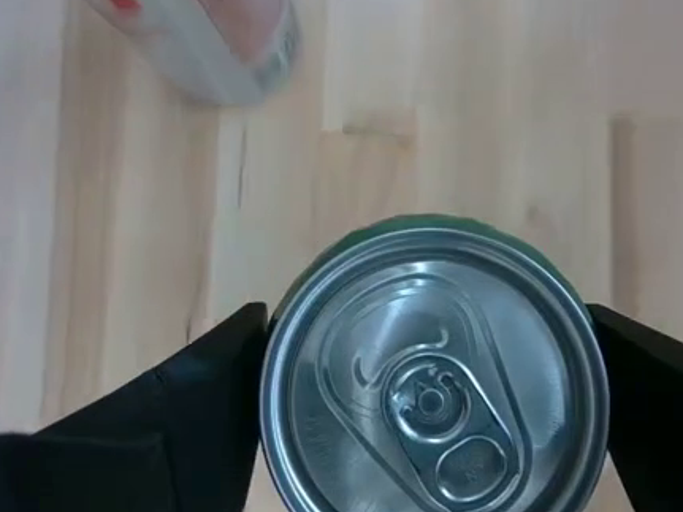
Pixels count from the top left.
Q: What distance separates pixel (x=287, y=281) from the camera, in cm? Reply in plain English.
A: The distance between the lens and pixel (x=287, y=281) is 22.7 cm.
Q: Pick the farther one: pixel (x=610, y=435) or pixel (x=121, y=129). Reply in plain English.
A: Checking pixel (x=610, y=435) against pixel (x=121, y=129), the farther from the camera turns out to be pixel (x=121, y=129).
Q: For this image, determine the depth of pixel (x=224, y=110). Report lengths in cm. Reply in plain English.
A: Pixel (x=224, y=110) sits 23.7 cm from the camera.
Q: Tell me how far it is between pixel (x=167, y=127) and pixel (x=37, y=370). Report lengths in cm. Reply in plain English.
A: The direct distance between pixel (x=167, y=127) and pixel (x=37, y=370) works out to 11.9 cm.
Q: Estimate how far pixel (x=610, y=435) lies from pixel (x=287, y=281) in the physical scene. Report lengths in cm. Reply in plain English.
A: Between pixel (x=287, y=281) and pixel (x=610, y=435), the distance is 15.7 cm.
